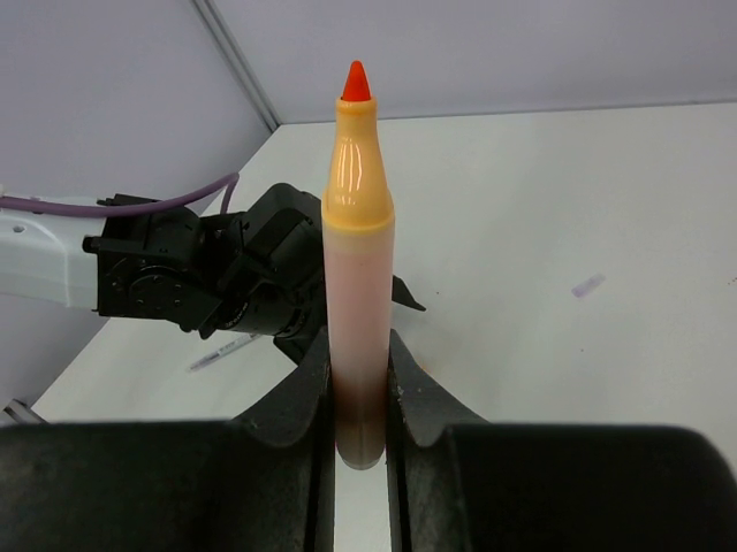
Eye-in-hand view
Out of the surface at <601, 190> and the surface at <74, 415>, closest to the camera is the surface at <601, 190>.
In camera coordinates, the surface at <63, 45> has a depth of 689mm.
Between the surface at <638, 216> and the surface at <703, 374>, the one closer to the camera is the surface at <703, 374>.
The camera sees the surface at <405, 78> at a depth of 773mm.
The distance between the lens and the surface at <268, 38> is 847mm.
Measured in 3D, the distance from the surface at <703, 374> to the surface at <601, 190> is 247mm.
